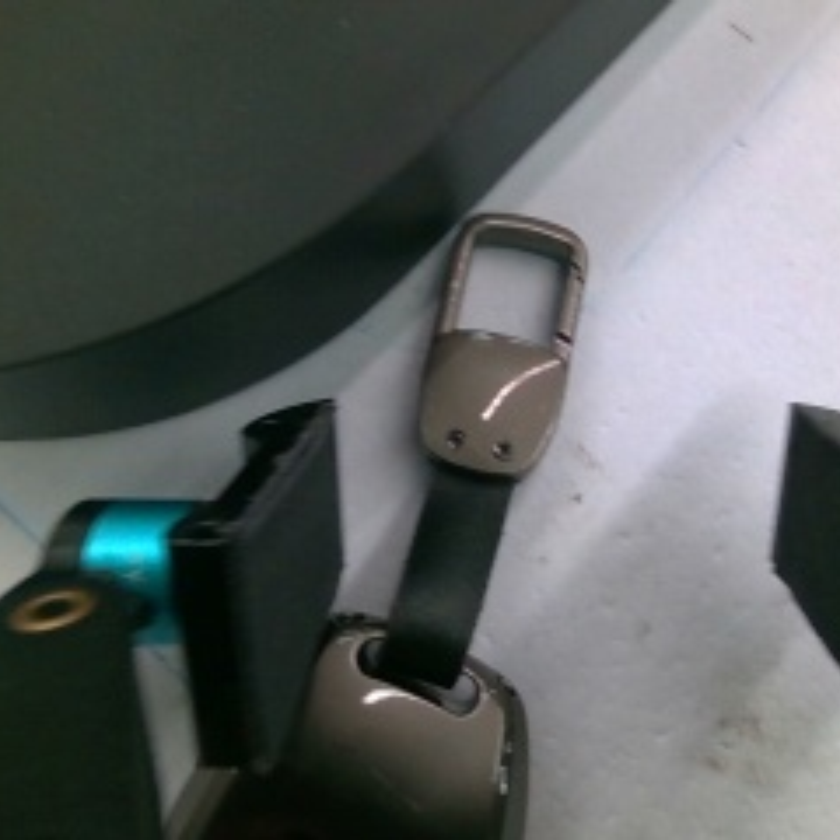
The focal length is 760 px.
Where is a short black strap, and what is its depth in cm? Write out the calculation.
Location: (453, 551)
Edges: (416, 677), (476, 476)
Size in pixels = √((476 - 416)² + (677 - 476)²) = 210 px
True size ≈ 2.8 cm
Depth = focal length × true size / size in pixels = 760 × 2.8 / 210 = 10.1 cm
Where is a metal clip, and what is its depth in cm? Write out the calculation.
Location: (495, 376)
Edges: (434, 331), (568, 358)
Size in pixels = √((568 - 434)² + (358 - 331)²) = 137 px
True size ≈ 2.1 cm
Depth = focal length × true size / size in pixels = 760 × 2.1 / 137 = 11.6 cm
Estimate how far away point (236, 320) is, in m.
0.096
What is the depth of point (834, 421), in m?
0.089
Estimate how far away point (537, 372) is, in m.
0.112
